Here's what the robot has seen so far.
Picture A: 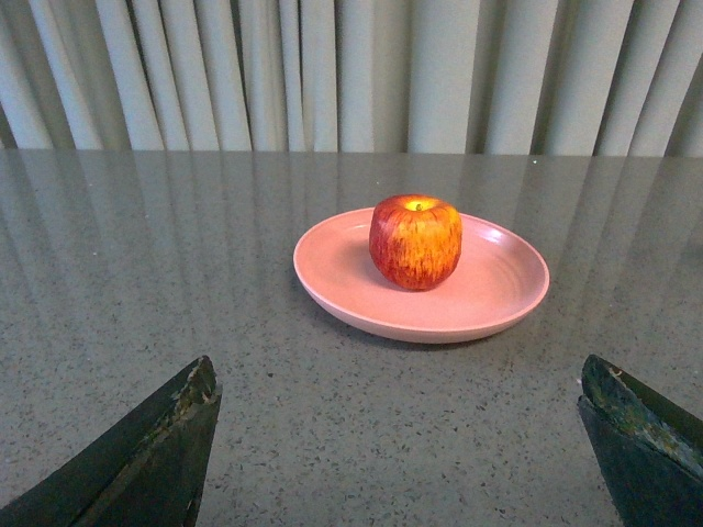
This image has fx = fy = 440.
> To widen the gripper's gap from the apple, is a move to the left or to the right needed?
left
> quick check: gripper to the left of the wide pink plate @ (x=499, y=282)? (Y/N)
Y
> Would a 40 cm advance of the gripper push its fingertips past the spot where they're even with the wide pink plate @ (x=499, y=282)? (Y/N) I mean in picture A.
Y
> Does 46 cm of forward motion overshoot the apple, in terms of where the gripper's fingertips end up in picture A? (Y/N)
Y
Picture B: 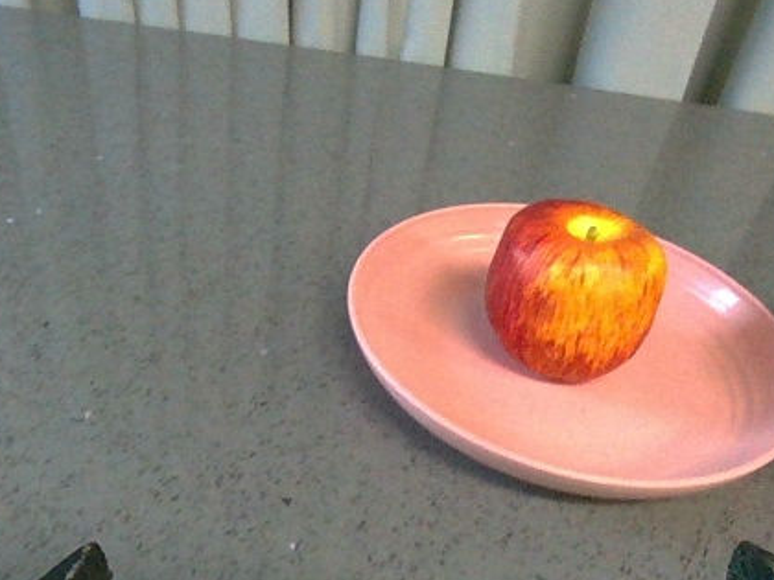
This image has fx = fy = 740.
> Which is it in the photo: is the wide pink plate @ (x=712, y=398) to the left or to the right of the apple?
right
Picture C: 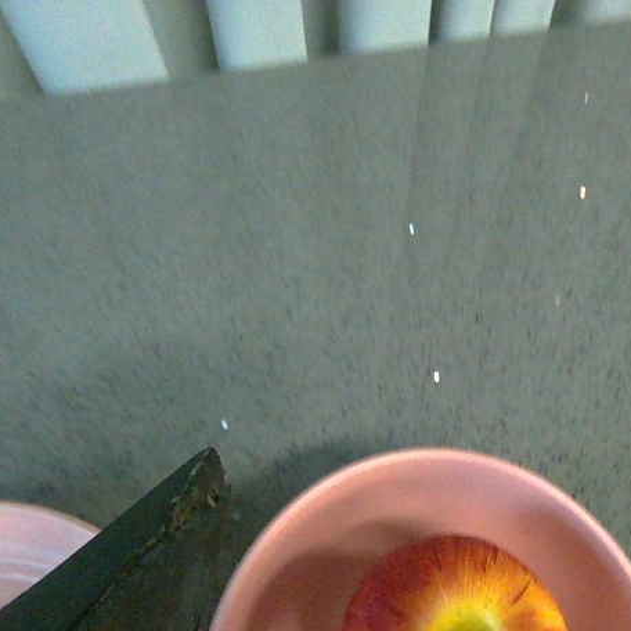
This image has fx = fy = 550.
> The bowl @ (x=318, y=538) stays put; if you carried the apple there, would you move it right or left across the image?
left
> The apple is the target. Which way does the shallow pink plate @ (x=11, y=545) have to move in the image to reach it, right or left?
right
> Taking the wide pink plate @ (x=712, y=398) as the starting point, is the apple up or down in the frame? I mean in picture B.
up
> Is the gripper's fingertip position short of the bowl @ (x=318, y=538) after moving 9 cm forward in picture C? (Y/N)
N
